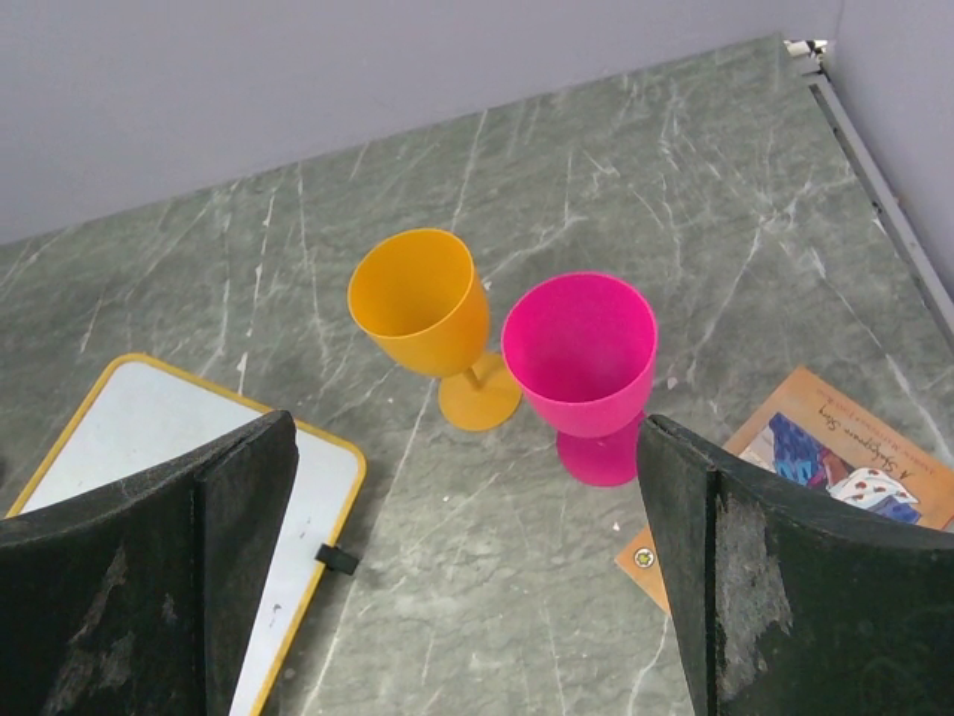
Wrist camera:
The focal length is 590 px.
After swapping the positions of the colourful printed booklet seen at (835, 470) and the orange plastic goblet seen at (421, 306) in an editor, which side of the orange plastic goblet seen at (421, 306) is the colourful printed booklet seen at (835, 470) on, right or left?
Left
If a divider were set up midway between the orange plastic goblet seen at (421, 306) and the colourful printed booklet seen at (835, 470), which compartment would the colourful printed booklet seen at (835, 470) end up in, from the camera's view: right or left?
Right
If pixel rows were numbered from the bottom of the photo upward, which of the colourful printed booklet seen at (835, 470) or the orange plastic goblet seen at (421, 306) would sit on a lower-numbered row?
The colourful printed booklet
